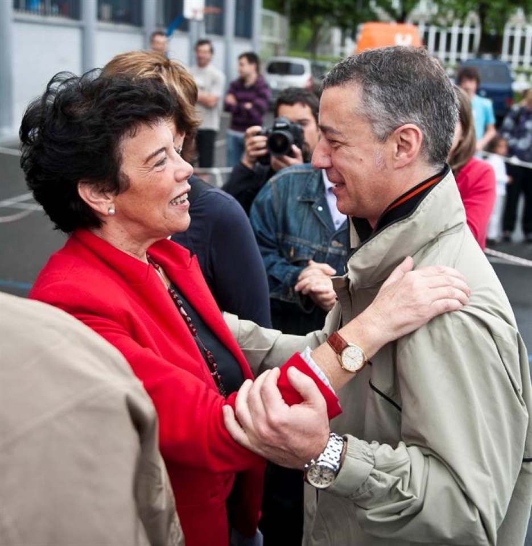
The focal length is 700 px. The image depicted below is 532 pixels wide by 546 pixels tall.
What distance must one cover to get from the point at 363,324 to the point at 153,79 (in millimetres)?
1082

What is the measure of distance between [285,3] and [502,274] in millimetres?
33938

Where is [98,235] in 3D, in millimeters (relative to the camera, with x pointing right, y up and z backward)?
(-423, 94, -1759)

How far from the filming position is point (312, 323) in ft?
10.2

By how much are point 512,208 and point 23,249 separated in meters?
5.86

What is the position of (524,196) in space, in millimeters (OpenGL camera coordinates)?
(3290, 973, -8859)

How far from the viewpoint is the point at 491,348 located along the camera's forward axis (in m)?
1.42

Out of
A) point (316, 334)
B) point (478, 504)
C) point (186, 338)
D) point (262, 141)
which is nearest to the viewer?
point (478, 504)

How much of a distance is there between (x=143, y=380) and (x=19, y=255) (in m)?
5.67

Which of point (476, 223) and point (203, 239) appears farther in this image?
point (476, 223)

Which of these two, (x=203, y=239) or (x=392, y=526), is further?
(x=203, y=239)

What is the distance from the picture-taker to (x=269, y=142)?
362cm

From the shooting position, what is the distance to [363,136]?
5.55ft

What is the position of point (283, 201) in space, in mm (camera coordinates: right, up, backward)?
(81, 326, -3184)

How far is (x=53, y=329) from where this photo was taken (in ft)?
2.69

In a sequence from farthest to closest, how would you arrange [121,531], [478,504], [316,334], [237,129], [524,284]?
[237,129]
[524,284]
[316,334]
[478,504]
[121,531]

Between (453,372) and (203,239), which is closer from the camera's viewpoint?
(453,372)

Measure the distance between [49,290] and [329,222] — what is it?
1722mm

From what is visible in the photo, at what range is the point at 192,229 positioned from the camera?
242 centimetres

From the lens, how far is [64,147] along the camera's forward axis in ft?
5.47

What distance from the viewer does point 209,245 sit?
95.3 inches

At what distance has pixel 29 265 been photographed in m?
6.41

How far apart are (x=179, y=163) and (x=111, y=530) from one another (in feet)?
3.97
